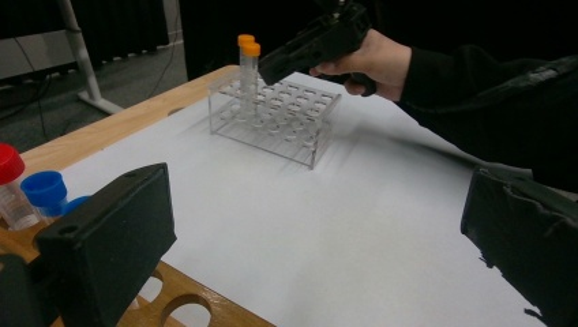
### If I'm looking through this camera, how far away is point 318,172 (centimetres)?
36.9

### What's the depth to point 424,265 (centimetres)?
27.4

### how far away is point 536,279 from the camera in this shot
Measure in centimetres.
6.7

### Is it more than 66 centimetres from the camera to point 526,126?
No

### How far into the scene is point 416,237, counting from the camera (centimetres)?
29.9

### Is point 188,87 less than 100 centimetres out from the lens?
Yes

